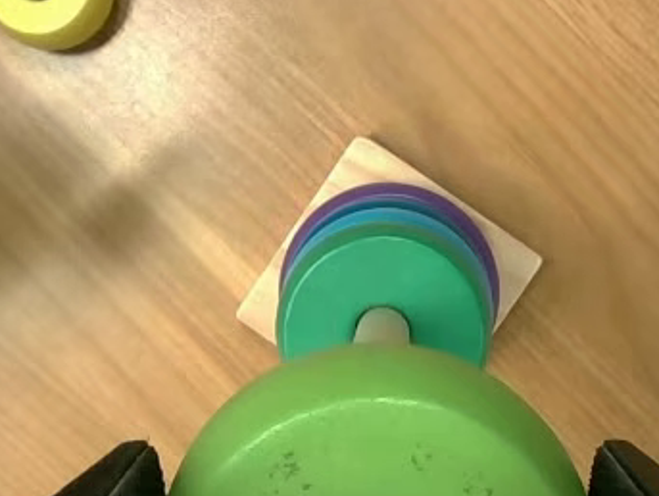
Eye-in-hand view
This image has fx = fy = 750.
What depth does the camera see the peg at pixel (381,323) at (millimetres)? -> 202 mm.
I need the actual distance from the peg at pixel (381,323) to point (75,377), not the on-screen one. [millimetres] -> 165 mm.
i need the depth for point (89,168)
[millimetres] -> 303 mm.
